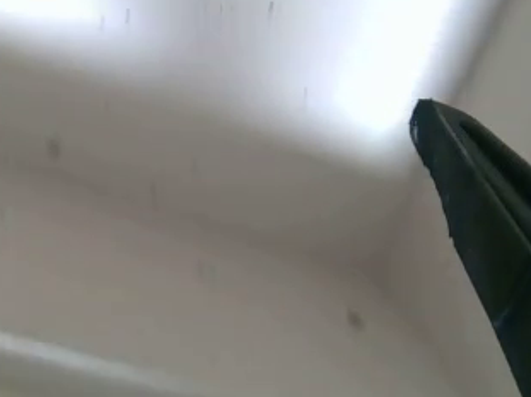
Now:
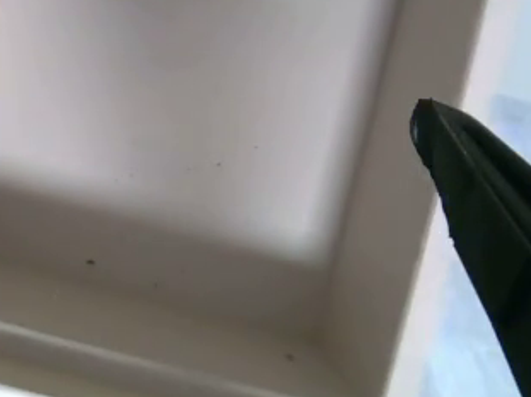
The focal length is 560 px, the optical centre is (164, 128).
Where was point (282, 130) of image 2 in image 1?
out of view
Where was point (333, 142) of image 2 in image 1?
out of view
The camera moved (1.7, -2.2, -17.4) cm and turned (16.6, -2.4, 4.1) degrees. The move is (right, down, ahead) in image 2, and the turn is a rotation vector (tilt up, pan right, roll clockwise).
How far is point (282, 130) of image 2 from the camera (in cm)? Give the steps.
In image 1: out of view, so can't triangulate
Depth by eye ≈ 46.7 cm
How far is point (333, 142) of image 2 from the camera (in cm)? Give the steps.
In image 1: out of view, so can't triangulate
Depth by eye ≈ 46.3 cm
